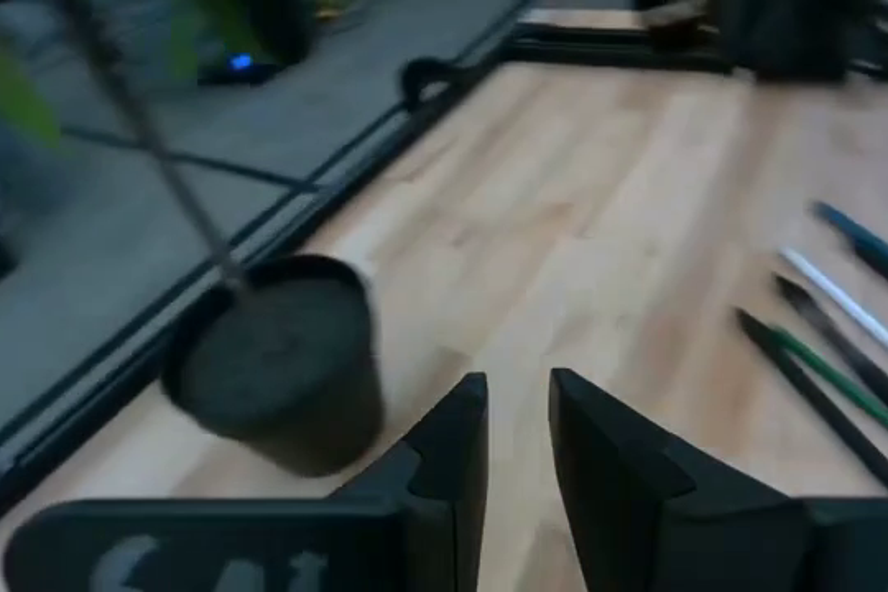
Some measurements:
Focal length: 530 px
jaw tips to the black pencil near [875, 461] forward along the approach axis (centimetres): 13.8
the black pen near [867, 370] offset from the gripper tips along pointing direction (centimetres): 18.7
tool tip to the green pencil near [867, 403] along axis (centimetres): 17.0
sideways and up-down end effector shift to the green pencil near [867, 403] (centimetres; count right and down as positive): [22.1, 10.4]
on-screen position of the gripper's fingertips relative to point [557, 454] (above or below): above
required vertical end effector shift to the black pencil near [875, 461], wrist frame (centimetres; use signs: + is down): 12.0
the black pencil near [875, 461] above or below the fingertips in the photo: below
